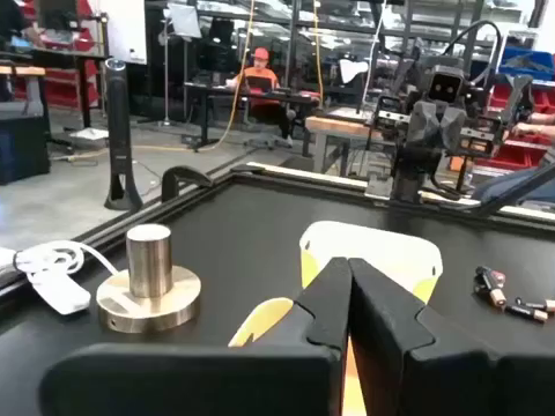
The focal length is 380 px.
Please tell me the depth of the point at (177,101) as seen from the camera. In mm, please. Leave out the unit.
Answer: 4282
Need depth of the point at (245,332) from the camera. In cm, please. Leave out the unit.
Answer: 30.2
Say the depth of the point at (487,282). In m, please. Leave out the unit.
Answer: 0.468
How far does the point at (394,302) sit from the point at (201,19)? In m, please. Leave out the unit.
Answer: 4.391
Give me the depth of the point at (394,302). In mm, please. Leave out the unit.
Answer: 73
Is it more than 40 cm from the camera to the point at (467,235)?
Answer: yep
